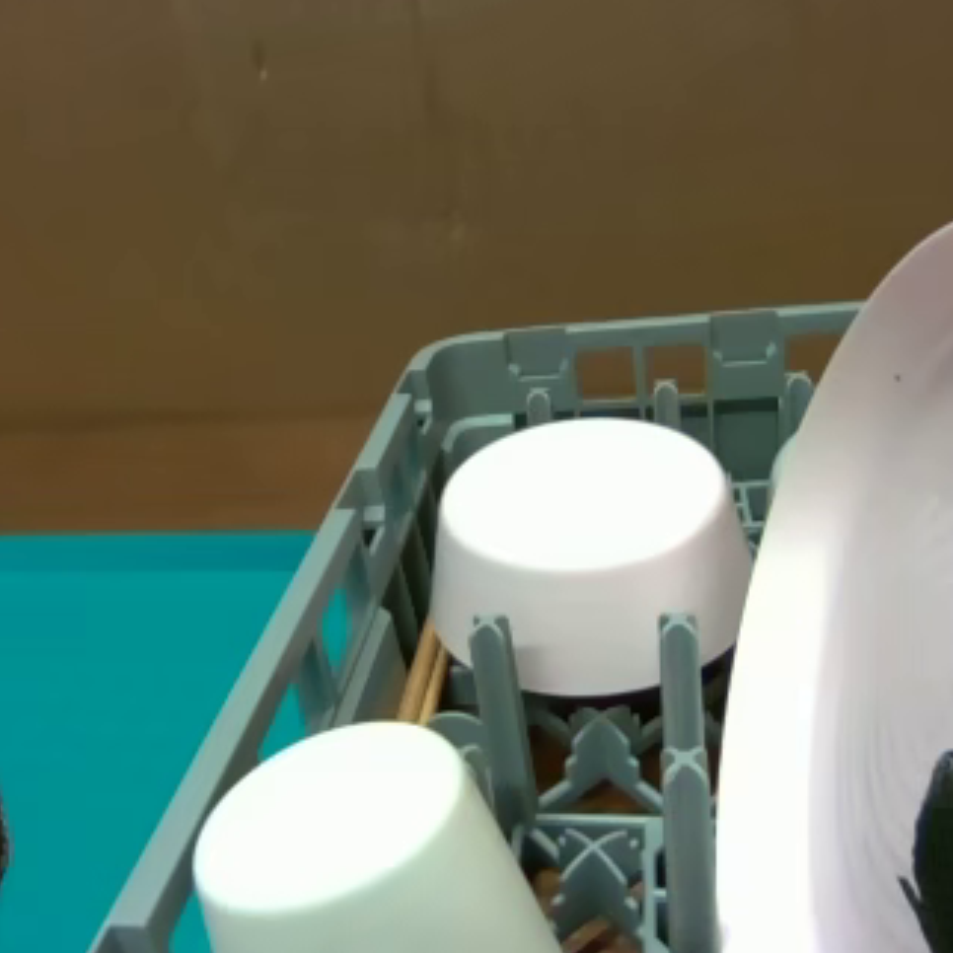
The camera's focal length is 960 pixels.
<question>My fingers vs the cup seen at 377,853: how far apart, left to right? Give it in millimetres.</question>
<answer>Left by 14 millimetres.</answer>
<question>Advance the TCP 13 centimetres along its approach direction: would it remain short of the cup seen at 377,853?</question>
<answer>No.</answer>
